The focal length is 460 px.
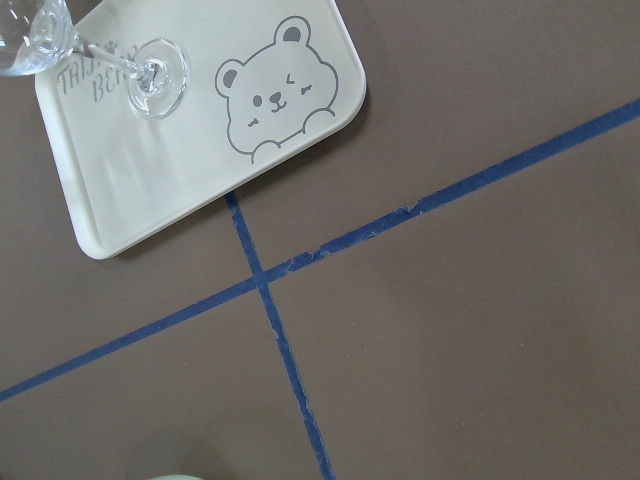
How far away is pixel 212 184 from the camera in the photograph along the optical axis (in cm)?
38.5

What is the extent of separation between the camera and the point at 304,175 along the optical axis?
353mm

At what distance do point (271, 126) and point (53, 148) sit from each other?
9.49 inches

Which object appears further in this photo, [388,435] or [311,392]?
[311,392]

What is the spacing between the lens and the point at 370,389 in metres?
0.330

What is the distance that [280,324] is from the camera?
36.1 cm

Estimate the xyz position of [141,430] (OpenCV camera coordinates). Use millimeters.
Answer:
(-163, 174, 419)

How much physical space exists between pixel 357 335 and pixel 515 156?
16.1 cm

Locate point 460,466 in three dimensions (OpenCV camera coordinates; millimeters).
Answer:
(92, 150, 304)

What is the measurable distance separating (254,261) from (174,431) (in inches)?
6.71

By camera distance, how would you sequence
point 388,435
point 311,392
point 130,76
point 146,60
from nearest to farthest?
point 388,435 < point 311,392 < point 130,76 < point 146,60

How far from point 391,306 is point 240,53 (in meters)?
0.235

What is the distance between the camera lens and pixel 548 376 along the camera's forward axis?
28.3cm

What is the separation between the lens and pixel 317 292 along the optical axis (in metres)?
0.348

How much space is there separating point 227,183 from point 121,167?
4.81 inches

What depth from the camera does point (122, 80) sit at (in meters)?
0.431

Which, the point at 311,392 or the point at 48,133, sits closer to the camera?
the point at 311,392

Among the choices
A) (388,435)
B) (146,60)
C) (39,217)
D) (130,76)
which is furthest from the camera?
(39,217)

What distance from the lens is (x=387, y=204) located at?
32.6cm

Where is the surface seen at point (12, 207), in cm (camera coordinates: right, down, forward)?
(-33.3, -3.4, 49.8)

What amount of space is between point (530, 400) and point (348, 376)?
12.1cm

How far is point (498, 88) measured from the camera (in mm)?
296
